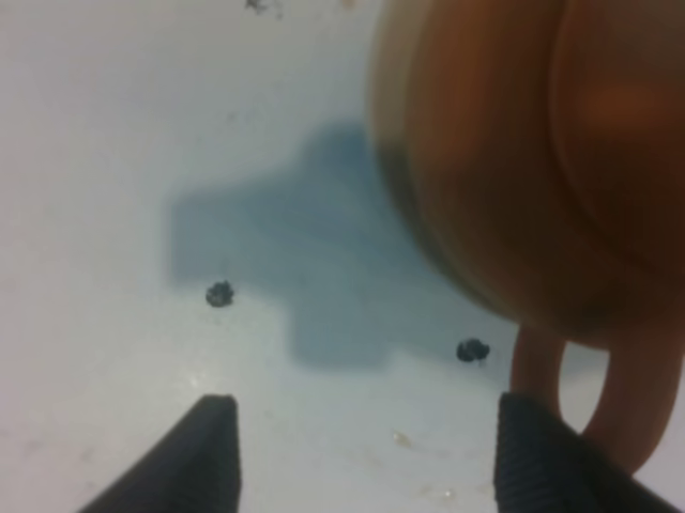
Measured from the camera, point [568, 437] is 9.8 centimetres away.
Measured from the camera, the loop handle at [535, 374] is 15.8 centimetres away.
Measured from the camera, point [635, 379] is 10.8 centimetres away.
Measured from the camera, point [378, 473] is 17.0 centimetres away.
